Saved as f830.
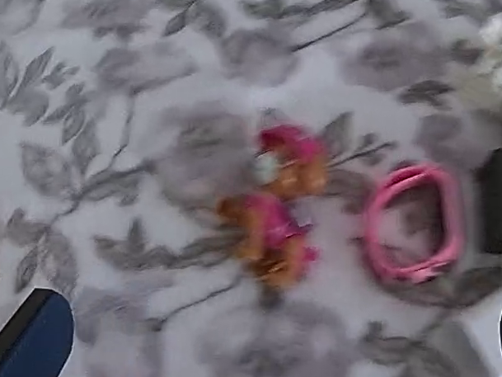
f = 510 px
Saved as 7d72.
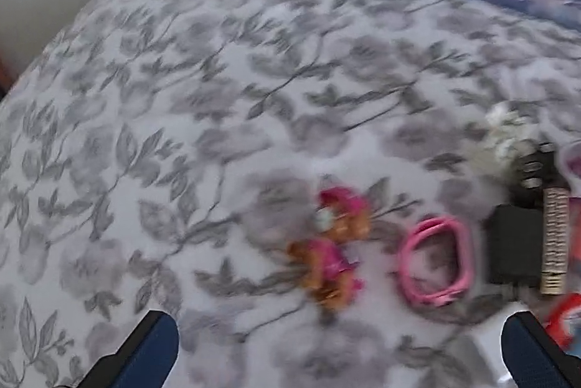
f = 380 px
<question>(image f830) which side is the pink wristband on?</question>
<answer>right</answer>
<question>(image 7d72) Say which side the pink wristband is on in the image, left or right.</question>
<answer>right</answer>
